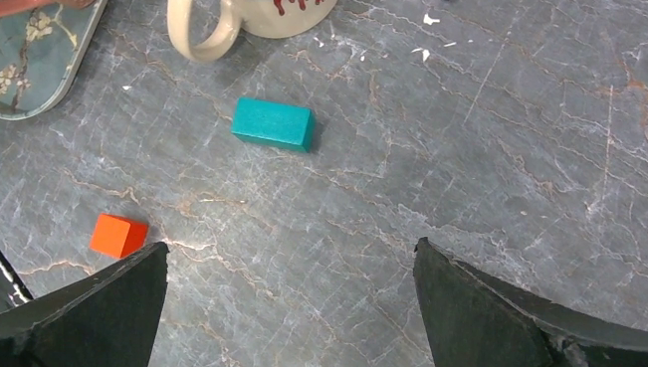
<question>Estimate the distance that separates the spot at pixel (137, 119) and the spot at pixel (426, 12). (Unit: millimetres)</question>
<answer>222mm</answer>
<question>i need the depth for the spot at pixel (426, 12)
(Unit: millimetres)</question>
<answer>305mm</answer>
<question>What's the camera's distance to the spot at pixel (288, 205) in millimetres?</question>
<answer>296mm</answer>
<question>does the spot at pixel (97, 121) exceed 200mm in distance from the camera
Answer yes or no.</question>
<answer>yes</answer>
<question>please estimate depth for the spot at pixel (80, 117)
(Unit: millimetres)</question>
<answer>324mm</answer>
